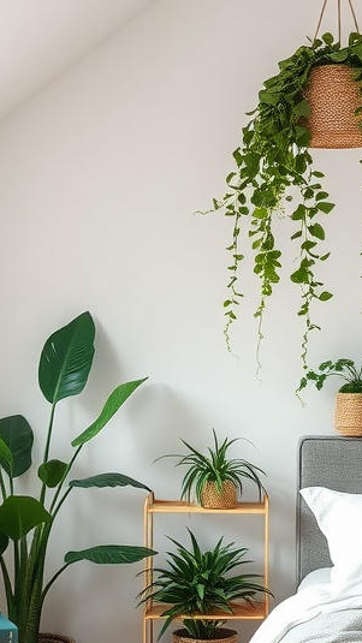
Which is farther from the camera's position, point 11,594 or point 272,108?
point 11,594

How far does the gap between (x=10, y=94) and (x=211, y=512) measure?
1.96 m

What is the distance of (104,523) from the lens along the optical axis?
4985 millimetres

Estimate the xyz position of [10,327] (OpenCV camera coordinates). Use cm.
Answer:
(-76, 3, 507)

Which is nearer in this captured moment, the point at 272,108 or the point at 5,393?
the point at 272,108

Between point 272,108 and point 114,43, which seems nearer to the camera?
point 272,108

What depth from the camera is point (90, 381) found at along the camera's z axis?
5013 mm

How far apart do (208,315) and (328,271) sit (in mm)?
550

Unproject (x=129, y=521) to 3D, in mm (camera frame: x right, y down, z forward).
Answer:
(-227, 877, 4982)

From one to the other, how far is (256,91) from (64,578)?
229 cm

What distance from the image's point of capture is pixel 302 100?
3383 millimetres

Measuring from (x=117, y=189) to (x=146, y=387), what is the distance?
88 centimetres

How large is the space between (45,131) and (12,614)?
2.10 m

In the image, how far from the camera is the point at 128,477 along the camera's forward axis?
4718 mm

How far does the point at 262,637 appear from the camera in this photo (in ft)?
12.6

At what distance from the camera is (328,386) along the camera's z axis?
4.95 m

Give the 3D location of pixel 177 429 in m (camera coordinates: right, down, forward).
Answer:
(-0.02, 0.47, 4.98)

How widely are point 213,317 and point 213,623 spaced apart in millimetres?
1305

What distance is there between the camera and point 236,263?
4856 millimetres

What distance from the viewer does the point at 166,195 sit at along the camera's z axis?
5.04m

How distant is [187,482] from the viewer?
15.6ft
